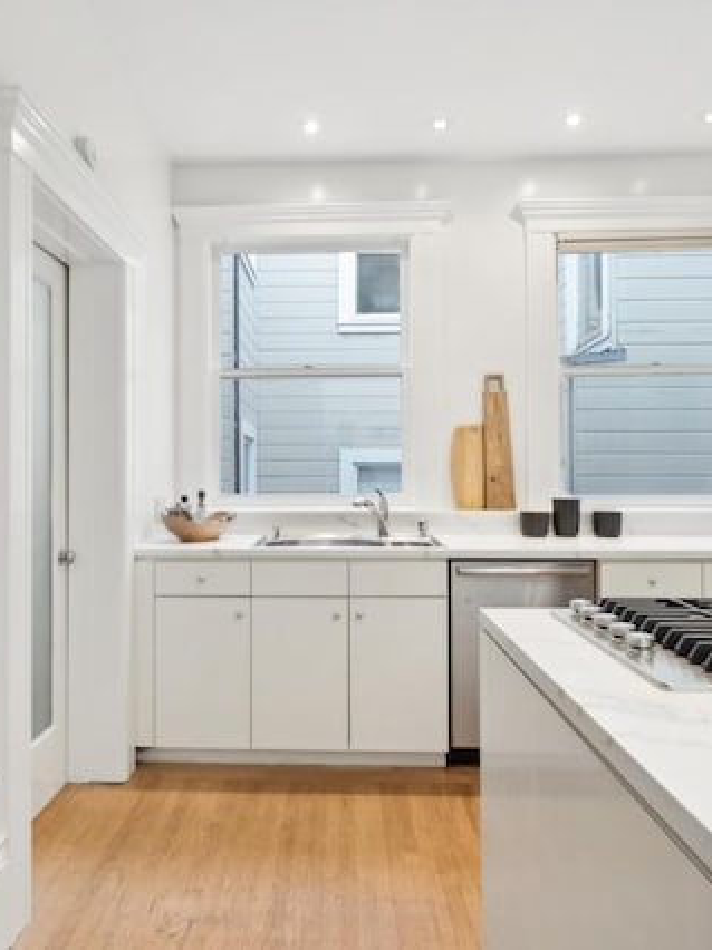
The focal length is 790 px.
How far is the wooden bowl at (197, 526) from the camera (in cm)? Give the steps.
Edge pixels: (162, 520), (231, 522)
Actual span ≈ 29.3 cm
Span in the image = √((231 - 162)² + (522 - 520)²) = 69 px
Distance from the camera = focal length × actual span / span in the image = 790 × 29.3 / 69 = 335.5 cm
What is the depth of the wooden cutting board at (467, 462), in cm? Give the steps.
Edge pixels: (465, 424), (468, 510)
Actual span ≈ 40.5 cm
Span in the image = √((468 - 465)² + (510 - 424)²) = 86 px
Distance from the camera = focal length × actual span / span in the image = 790 × 40.5 / 86 = 372.0 cm
